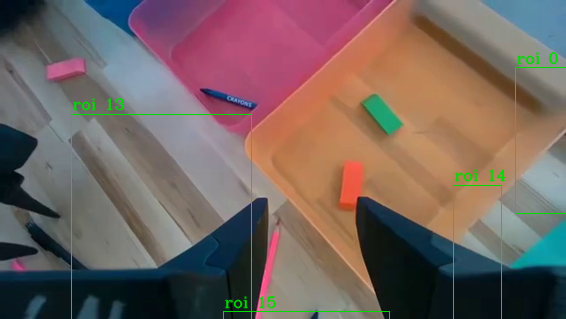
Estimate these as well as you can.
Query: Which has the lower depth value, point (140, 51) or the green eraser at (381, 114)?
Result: green eraser at (381, 114)
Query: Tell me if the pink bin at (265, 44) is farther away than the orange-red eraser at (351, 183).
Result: yes
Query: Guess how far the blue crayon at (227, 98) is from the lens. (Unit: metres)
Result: 0.342
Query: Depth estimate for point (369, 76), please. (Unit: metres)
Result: 0.332
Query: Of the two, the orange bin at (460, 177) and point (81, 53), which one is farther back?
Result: point (81, 53)
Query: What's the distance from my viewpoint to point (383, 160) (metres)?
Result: 0.310
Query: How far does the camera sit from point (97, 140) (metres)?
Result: 0.357
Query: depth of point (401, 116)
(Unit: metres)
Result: 0.318
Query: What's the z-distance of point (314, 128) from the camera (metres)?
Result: 0.327
